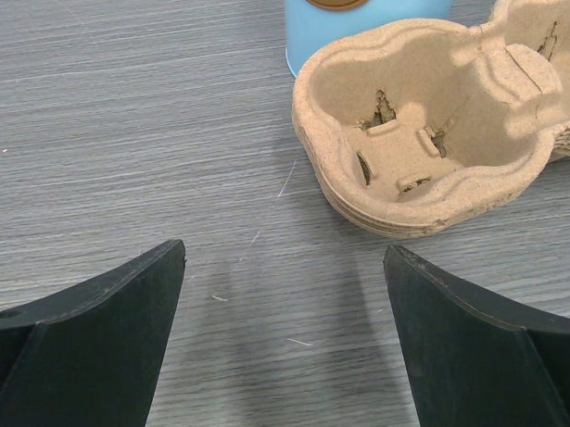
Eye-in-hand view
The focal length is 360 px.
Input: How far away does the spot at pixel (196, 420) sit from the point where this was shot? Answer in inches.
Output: The spot at pixel (196, 420) sits about 6.6 inches away.
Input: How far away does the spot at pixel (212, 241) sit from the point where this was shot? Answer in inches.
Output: The spot at pixel (212, 241) sits about 8.1 inches away.
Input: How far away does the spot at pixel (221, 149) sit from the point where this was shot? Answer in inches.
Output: The spot at pixel (221, 149) sits about 9.2 inches away.
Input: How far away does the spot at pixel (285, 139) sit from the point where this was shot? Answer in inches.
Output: The spot at pixel (285, 139) sits about 9.2 inches away.
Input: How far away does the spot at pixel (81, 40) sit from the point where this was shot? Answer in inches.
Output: The spot at pixel (81, 40) sits about 11.3 inches away.
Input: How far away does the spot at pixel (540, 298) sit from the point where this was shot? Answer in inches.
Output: The spot at pixel (540, 298) sits about 7.2 inches away.
